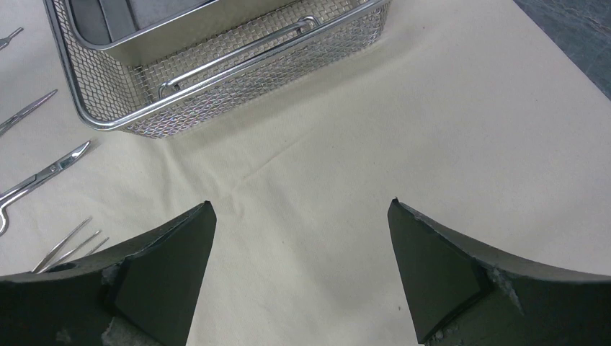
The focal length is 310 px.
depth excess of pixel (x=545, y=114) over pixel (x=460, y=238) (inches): 6.2
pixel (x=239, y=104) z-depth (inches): 10.8
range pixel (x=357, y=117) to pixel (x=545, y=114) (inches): 6.1
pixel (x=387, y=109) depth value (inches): 10.5
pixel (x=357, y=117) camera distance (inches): 10.6
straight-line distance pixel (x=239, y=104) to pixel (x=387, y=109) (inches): 5.1
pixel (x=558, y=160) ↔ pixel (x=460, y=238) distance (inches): 8.6
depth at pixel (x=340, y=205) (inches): 10.2
